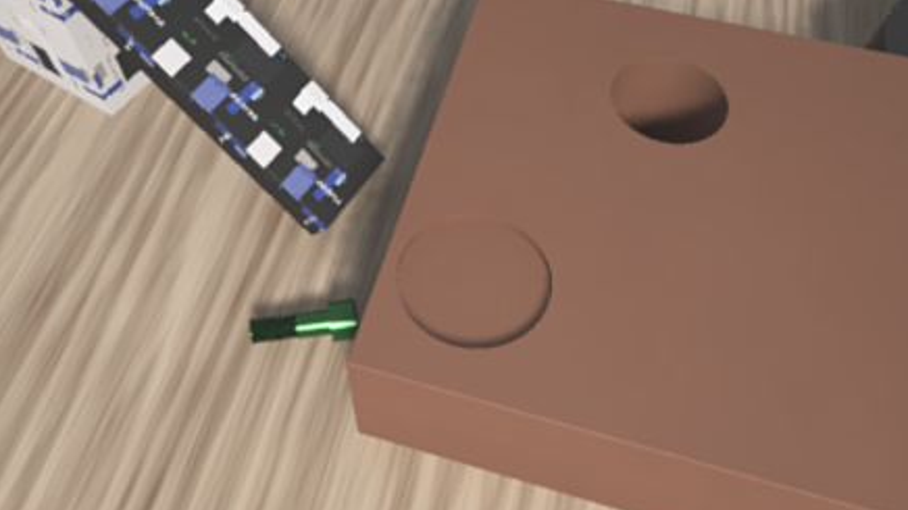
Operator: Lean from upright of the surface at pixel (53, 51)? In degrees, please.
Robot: around 0°
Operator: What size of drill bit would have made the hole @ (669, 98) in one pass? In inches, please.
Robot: around 1.8 inches
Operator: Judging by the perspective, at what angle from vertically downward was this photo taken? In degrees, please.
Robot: around 31°
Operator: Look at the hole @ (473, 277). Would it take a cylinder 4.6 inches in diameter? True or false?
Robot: false
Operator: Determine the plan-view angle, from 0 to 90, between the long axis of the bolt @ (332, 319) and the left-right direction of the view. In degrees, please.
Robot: around 10°
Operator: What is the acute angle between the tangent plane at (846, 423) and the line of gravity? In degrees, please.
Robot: around 90°
